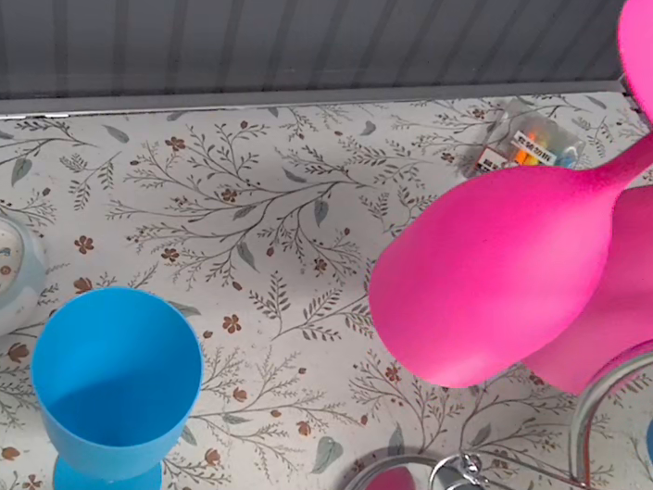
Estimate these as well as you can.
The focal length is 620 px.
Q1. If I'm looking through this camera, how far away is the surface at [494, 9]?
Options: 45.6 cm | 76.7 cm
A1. 76.7 cm

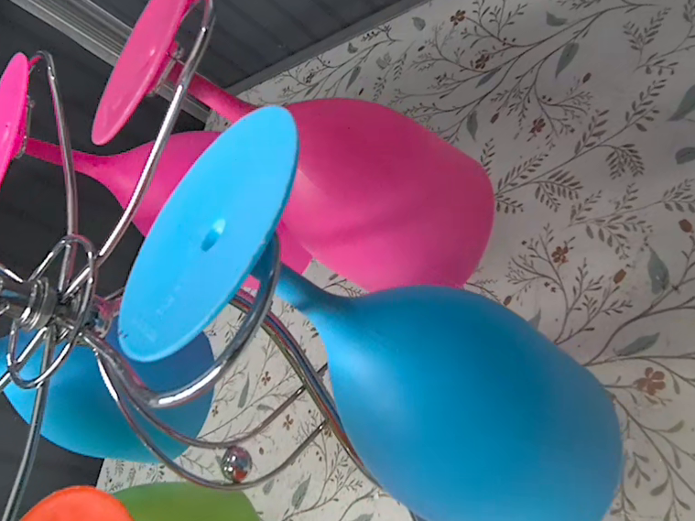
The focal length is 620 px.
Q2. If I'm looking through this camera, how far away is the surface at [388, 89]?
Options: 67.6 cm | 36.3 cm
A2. 67.6 cm

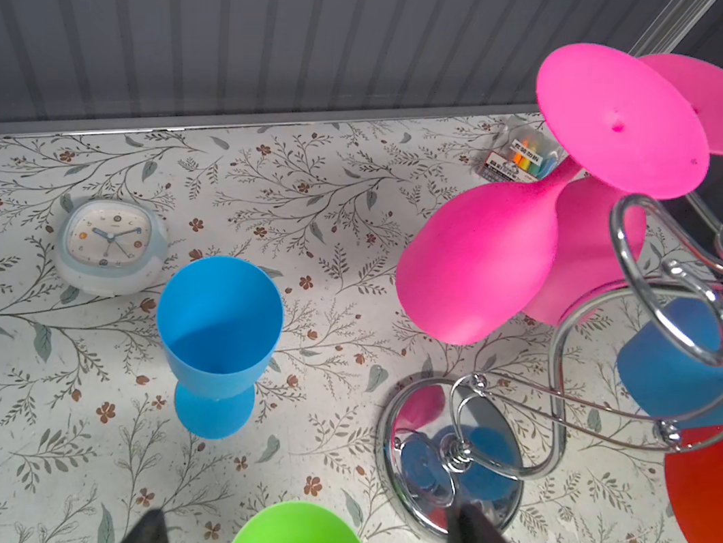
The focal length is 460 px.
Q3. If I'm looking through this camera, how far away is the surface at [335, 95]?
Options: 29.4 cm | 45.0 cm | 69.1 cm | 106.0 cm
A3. 69.1 cm

